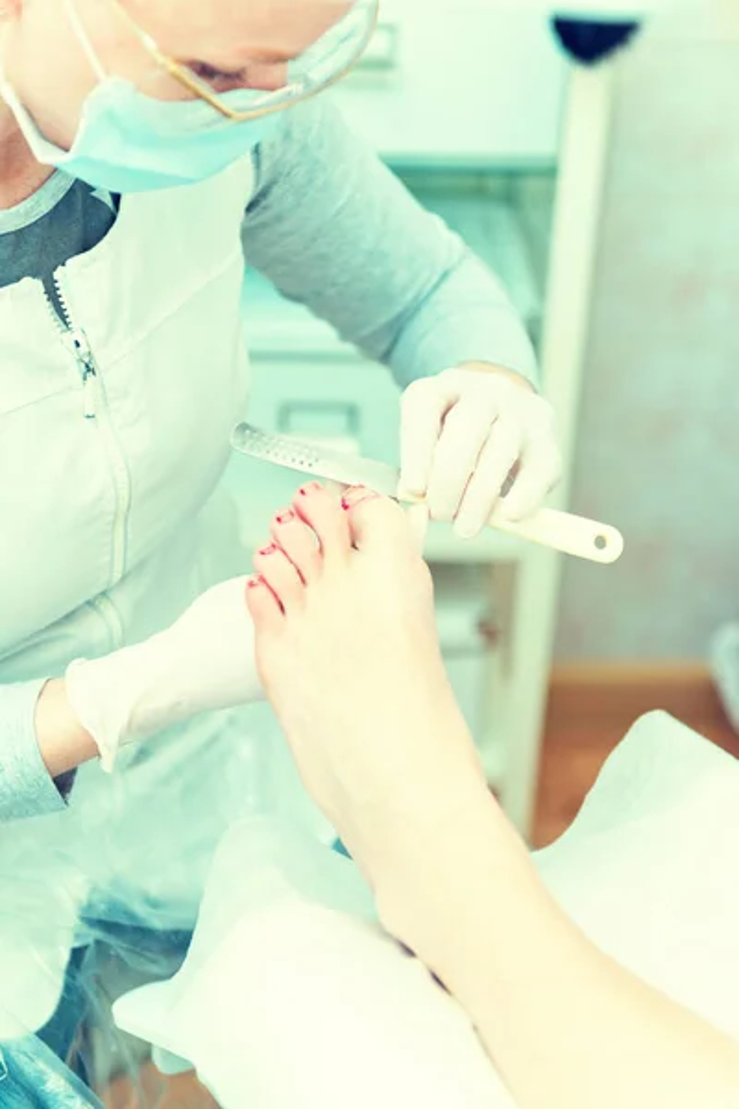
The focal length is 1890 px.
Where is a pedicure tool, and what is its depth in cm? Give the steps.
Pixel: (390, 479)
Edges: (231, 438), (619, 549)
Size in the image = sqrt((619 - 231)^2 + (549 - 438)^2) = 404 px
Real size ≈ 25.8 cm
Depth = focal length * real size / size in the image = 1890 * 25.8 / 404 = 120.7 cm
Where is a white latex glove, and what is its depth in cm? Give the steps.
Pixel: (169, 673)
Edges: (82, 725), (252, 625)
Size in the image = sqrt((252 - 82)^2 + (725 - 625)^2) = 197 px
Real size ≈ 11.9 cm
Depth = focal length * real size / size in the image = 1890 * 11.9 / 197 = 114.2 cm
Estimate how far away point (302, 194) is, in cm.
132.8
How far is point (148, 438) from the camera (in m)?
1.204
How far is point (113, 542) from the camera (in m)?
1.213
